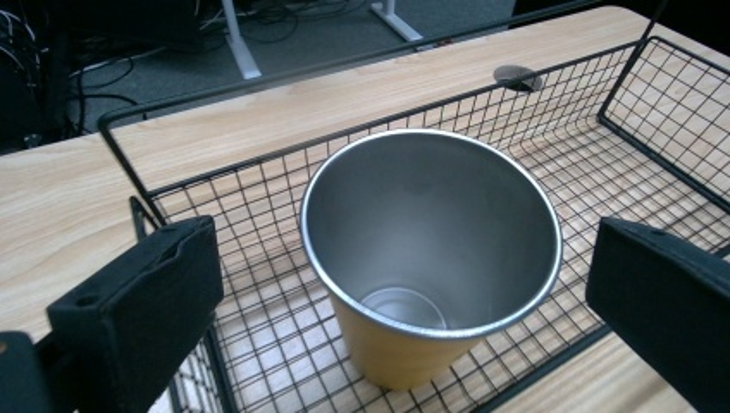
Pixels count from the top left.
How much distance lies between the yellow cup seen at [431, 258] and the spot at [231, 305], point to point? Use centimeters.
11.9 cm
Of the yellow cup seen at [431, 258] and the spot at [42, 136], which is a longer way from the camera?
the spot at [42, 136]
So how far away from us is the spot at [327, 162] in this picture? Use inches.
5.4 in
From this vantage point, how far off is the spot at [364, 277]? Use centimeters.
20.6 cm
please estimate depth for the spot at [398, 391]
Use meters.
0.193 m
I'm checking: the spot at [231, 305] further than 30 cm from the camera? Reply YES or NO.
NO
